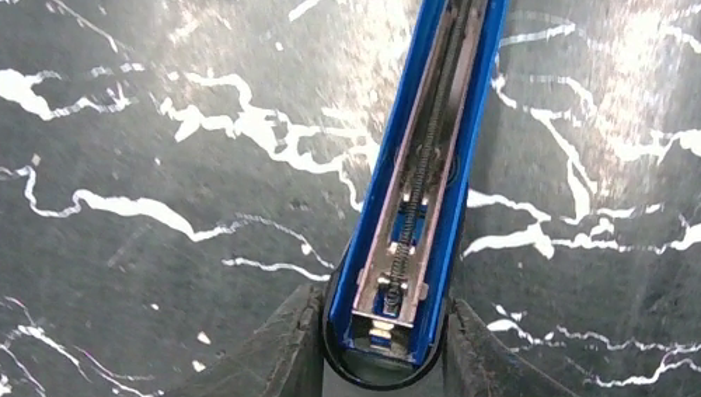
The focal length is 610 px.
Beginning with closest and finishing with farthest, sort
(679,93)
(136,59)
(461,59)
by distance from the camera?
(461,59) < (679,93) < (136,59)

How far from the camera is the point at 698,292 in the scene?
0.21 meters

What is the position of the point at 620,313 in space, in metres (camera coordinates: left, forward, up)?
(-0.098, 0.211, -0.042)

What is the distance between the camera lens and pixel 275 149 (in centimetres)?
22.9

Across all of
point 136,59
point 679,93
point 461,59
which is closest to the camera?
point 461,59

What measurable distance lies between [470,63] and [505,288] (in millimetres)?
96

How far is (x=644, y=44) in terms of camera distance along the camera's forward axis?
0.682 ft

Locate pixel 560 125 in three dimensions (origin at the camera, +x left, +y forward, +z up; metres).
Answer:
(-0.075, 0.213, 0.026)

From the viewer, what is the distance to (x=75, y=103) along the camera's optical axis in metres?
0.24

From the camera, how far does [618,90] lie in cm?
21.0

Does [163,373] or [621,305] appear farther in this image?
[163,373]

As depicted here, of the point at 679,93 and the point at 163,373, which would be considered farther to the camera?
the point at 163,373

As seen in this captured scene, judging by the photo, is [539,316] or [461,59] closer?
[461,59]

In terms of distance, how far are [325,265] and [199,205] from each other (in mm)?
53

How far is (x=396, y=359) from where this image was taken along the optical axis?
0.441 ft

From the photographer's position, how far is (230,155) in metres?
0.23

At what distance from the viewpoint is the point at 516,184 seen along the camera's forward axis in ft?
0.71

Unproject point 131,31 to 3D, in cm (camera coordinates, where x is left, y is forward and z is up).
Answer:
(8.1, 23.6, 6.2)

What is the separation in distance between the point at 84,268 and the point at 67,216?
0.02m

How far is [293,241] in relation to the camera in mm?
229

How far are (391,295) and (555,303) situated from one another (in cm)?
10.4

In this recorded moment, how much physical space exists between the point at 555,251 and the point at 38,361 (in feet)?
0.68

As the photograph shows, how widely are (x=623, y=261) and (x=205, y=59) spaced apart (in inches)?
6.69
